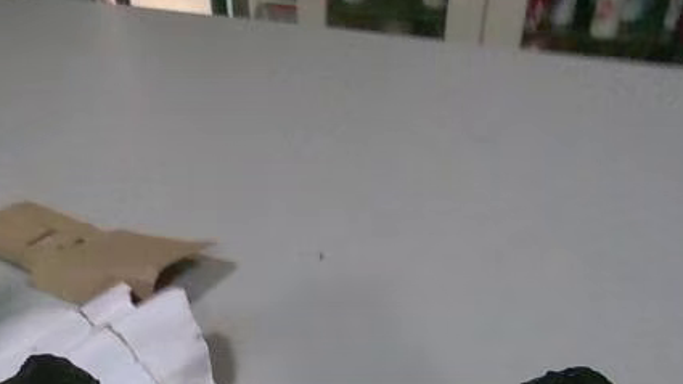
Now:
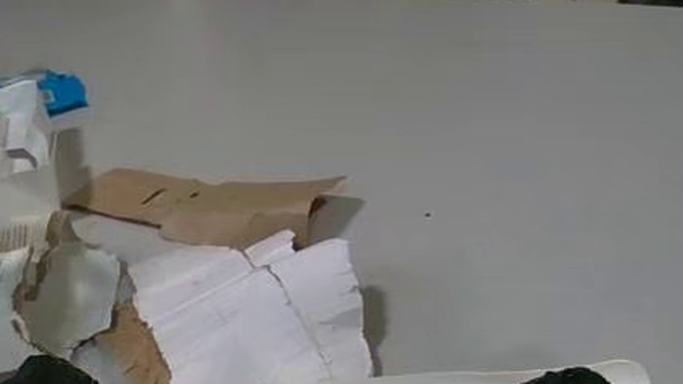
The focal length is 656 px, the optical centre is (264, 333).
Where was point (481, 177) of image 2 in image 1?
[371, 223]
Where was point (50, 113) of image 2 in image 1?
out of view
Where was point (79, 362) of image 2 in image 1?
out of view
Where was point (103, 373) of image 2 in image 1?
out of view
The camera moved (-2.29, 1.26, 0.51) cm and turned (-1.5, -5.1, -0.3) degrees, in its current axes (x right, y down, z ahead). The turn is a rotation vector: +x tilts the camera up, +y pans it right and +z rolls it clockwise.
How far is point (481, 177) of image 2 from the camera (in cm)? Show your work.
In image 1: (371, 223)
Lens distortion: small
With the camera's turn undone = (371, 223) rotated by (1.5, 5.1, 0.3) degrees = (433, 204)
Parallax in x = 433 - 481 = -48 px
Pixels from centre = 433 - 264 = 169 px
Depth = (focal length * move right - pixels from centre * move ahead) / parallax = (656 * (-2.29) - 169 * 0.51) / (-48) = (-1502.24 - 86.19) / (-48) = -1588.43 / (-48) = 33.1 cm
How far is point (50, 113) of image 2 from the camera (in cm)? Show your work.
In image 1: out of view, so can't triangulate
Depth ≈ 46.6 cm
